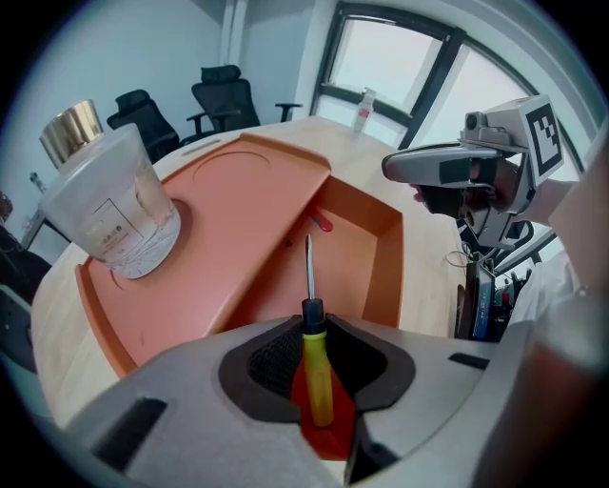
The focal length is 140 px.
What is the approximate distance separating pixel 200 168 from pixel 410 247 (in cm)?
31.8

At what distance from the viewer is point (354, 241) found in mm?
185

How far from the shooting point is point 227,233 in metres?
0.09

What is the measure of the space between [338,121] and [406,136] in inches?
24.85

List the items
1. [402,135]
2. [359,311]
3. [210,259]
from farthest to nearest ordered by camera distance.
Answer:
[402,135] > [359,311] > [210,259]

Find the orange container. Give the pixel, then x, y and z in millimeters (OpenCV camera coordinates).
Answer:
(366,249), at (78, 6, 184)

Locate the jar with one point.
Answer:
[108, 203]

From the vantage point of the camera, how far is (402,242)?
134mm

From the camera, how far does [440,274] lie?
200 millimetres

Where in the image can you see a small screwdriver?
(313, 346)

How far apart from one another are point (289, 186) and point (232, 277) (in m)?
0.09

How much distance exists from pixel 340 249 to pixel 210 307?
0.478ft

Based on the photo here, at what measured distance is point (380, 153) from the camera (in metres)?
0.46

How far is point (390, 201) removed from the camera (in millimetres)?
282

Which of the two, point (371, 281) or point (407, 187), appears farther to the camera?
point (407, 187)

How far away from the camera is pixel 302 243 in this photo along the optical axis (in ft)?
0.55

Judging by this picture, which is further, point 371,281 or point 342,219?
point 342,219

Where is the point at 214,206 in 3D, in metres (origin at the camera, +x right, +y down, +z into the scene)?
(-0.071, -0.029, 0.097)

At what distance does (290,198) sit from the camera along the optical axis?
116 mm

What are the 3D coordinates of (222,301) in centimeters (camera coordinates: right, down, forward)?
(-4.4, 2.9, 6.4)
